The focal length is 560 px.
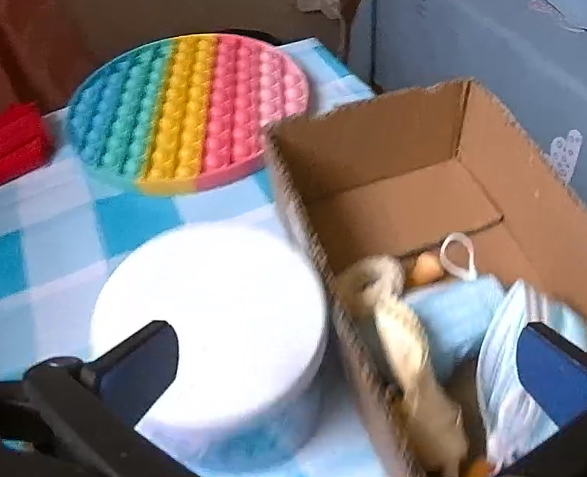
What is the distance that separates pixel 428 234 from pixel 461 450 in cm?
14.8

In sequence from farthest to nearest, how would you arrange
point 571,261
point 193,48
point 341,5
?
point 341,5 → point 193,48 → point 571,261

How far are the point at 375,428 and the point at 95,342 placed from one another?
12.4 cm

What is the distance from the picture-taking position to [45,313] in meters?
0.318

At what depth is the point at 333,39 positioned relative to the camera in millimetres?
1270

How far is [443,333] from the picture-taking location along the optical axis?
254 millimetres

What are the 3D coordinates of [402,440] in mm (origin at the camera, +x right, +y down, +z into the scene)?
(38, 74, 195)

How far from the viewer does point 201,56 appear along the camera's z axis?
47.5cm

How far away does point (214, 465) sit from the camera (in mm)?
246

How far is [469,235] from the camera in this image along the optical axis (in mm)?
332

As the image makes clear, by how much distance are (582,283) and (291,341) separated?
160 mm

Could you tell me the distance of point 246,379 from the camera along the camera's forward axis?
0.690 feet

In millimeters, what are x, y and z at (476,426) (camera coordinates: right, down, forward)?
(84, 90, 245)

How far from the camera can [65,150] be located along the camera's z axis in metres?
0.417

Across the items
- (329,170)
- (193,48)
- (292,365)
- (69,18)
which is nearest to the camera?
(292,365)

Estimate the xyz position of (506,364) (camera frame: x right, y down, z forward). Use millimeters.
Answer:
(92, 56, 230)

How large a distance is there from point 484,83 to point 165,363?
0.803 m

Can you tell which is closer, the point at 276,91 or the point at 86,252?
the point at 86,252

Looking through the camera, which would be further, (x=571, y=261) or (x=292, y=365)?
(x=571, y=261)

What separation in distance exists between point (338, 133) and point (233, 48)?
0.207 metres

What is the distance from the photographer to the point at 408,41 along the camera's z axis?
0.971 meters

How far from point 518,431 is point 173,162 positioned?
282 mm

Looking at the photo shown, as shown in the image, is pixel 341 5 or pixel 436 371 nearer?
pixel 436 371
